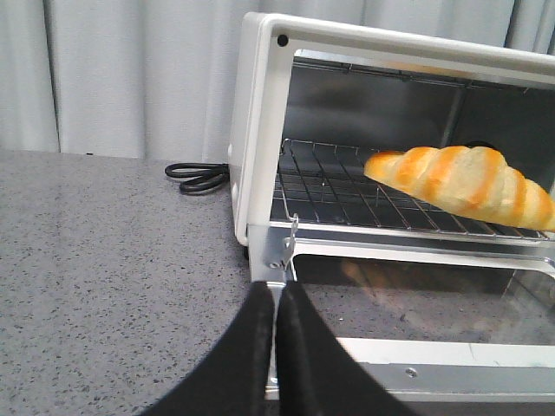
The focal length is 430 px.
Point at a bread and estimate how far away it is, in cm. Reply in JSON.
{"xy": [469, 182], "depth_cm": 32.5}
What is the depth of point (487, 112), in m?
0.495
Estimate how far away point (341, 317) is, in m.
0.320
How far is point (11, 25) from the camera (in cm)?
50.5
